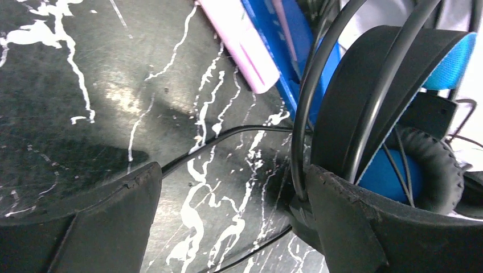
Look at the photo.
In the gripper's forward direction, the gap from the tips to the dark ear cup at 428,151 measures 3.3 centimetres.
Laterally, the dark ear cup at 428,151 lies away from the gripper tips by 15.3 centimetres to the right.
